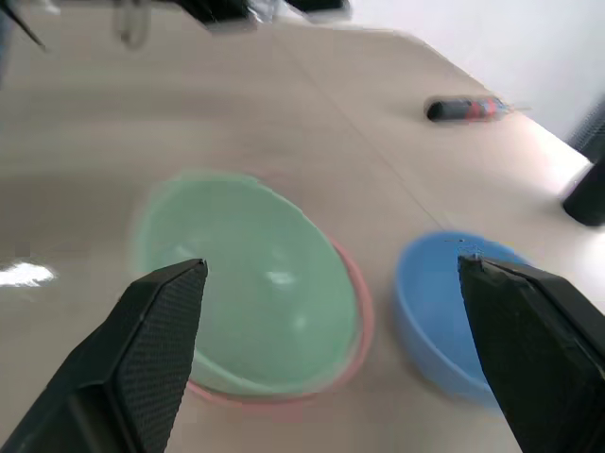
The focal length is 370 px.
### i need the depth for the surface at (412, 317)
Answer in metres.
0.224 metres

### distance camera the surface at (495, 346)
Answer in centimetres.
8.0 centimetres

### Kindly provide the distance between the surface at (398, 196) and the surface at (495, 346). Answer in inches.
12.9 inches

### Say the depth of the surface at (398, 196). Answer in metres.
0.396 metres

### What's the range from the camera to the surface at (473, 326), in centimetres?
9.2 centimetres

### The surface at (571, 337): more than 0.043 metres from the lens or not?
yes

